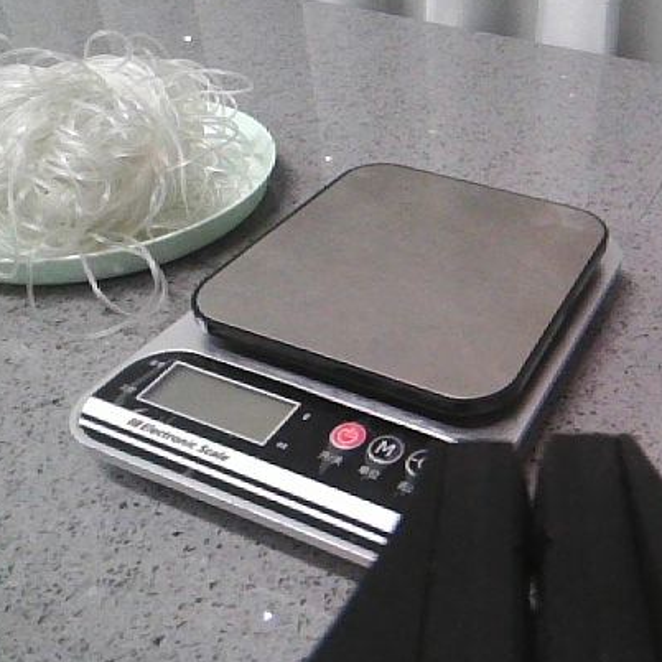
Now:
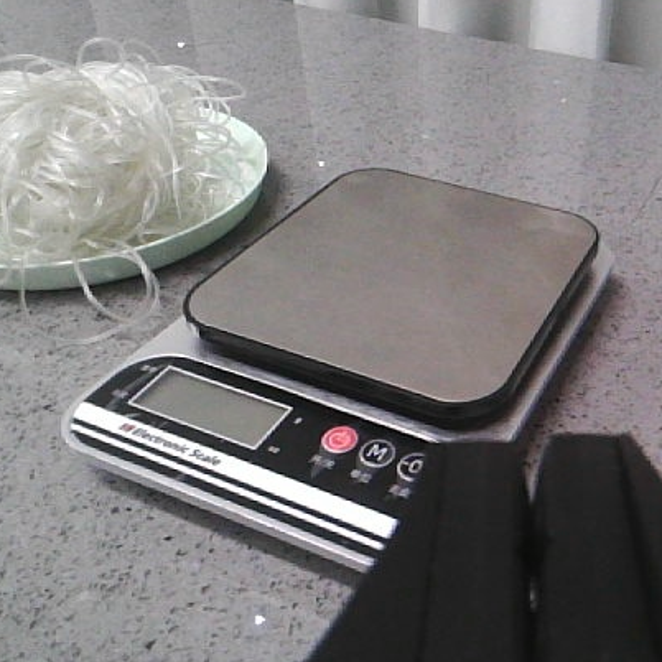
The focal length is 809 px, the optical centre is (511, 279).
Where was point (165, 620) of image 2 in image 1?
[173, 615]
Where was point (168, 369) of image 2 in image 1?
[177, 364]
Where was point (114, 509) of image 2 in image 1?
[122, 504]
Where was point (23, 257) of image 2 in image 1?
[31, 252]
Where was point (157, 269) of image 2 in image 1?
[164, 264]
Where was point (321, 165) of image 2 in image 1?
[328, 160]
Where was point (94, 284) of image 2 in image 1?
[101, 278]
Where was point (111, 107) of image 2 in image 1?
[117, 101]
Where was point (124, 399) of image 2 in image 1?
[132, 394]
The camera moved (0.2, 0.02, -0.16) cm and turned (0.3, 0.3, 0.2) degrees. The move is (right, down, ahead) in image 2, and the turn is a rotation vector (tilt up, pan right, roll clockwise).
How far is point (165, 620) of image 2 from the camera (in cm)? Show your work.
Same point in image 1: (173, 615)
Lens distortion: small
Without the rotation = (173, 615) rotated by (-0.3, -0.3, -0.2) degrees = (168, 622)
Parallax in x = 168 - 165 = 3 px, too small to triangulate
Depth ≈ 24.5 cm
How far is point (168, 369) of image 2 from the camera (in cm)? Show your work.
Same point in image 1: (177, 364)
Lens distortion: small
Without the rotation = (177, 364) rotated by (-0.3, -0.3, -0.2) degrees = (172, 370)
Parallax in x = 172 - 168 = 4 px, too small to triangulate
Depth ≈ 30.5 cm
